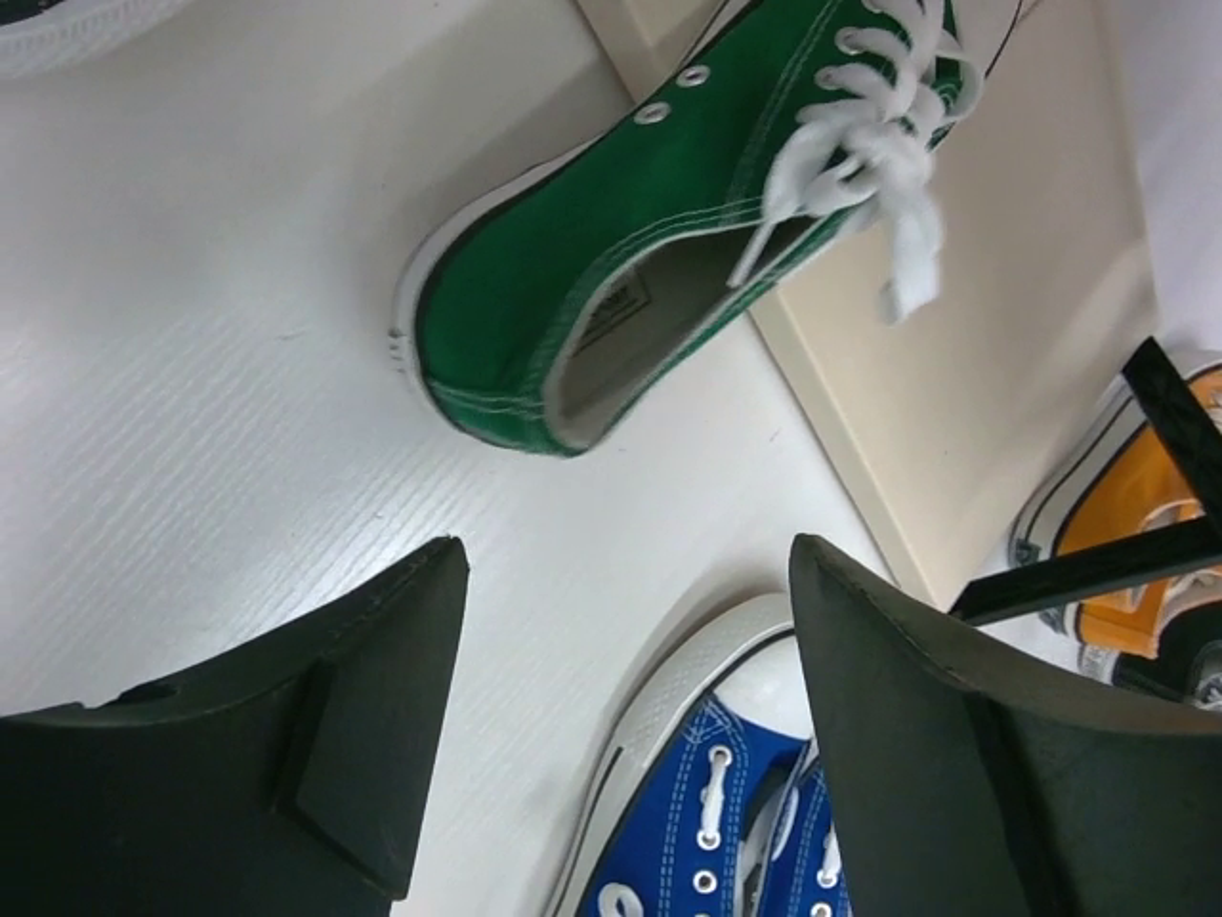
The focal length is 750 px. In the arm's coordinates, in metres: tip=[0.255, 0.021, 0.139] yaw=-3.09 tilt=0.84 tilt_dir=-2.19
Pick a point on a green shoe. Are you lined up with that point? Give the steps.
Green shoe: at (569, 287)
Spot straight below the gripper: (418, 444)
Gap right in the picture ≈ 0.017 m
Gap up in the picture ≈ 0.051 m
Picture right, in the arm's axes = (cos(yaw), sin(yaw)) = (cos(-3.09), sin(-3.09)) = (-0.999, -0.052)
Picture up, in the arm's axes = (-sin(yaw), cos(yaw)) = (0.052, -0.999)
Move = gap right · picture right + gap up · picture up = 0.017 · (-0.999, -0.052) + 0.051 · (0.052, -0.999) = (-0.014, -0.052) m
Goal = tip + move = (0.255, 0.021) + (-0.014, -0.052) = (0.241, -0.031) m
Length of the move = √((-0.014)² + (-0.052)²) = 0.054 m
Lined up (within 0.02 m)? 0.054 ≥ 0.02, so no
